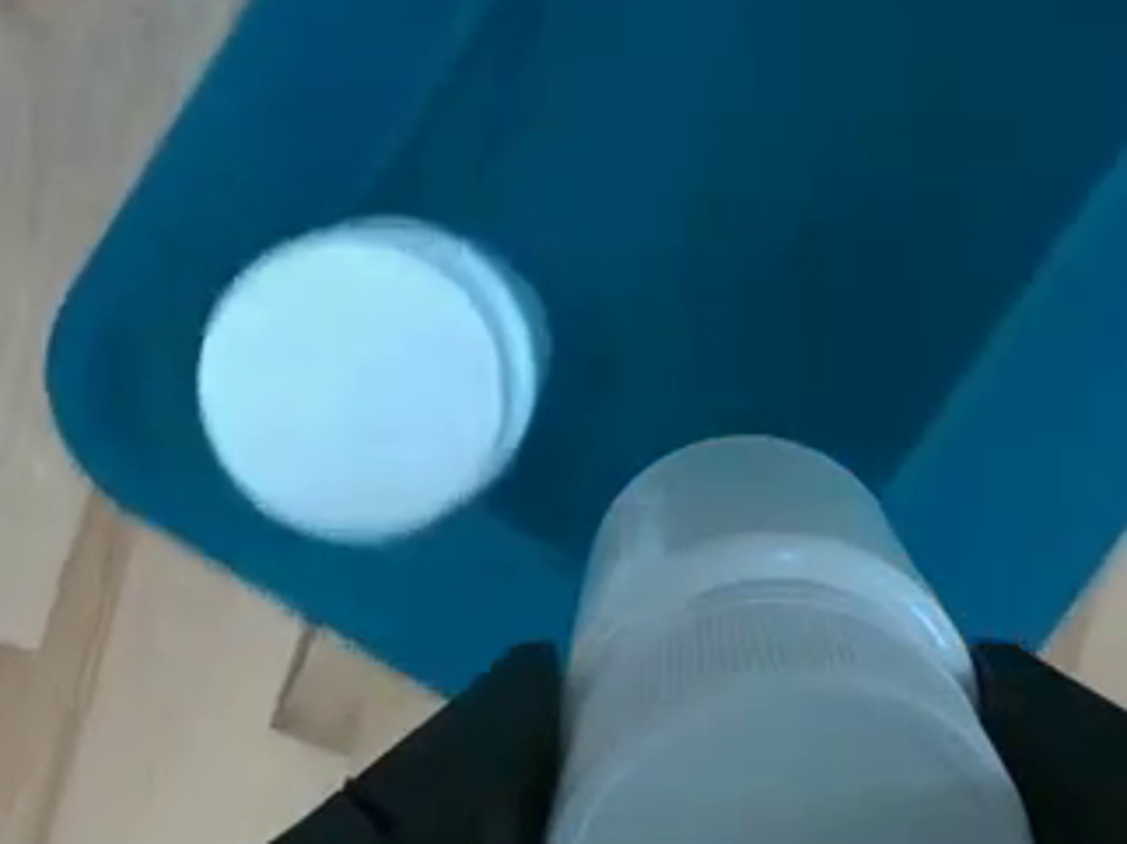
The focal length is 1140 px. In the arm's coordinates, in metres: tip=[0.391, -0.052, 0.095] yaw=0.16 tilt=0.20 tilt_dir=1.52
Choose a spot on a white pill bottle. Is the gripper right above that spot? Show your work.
White pill bottle: pixel (771, 803)
Where the gripper would land: (785, 708)
Error right in the picture ≈ -0.005 m
Error up in the picture ≈ 0.004 m
Picture right, in the arm's axes = (cos(yaw), sin(yaw)) = (cos(0.16), sin(0.16)) = (0.987, 0.159)
Picture up, in the arm's axes = (-sin(yaw), cos(yaw)) = (-0.159, 0.987)
Move = error right · picture right + error up · picture up = -0.005 · (0.987, 0.159) + 0.004 · (-0.159, 0.987) = (-0.006, 0.003) m
New position = tip + move = (0.391, -0.052) + (-0.006, 0.003) = (0.385, -0.049) m
Distance to move = √((-0.006)² + 0.003²) = 0.007 m
Lined up (within 0.02 m)? 0.007 < 0.02, so yes
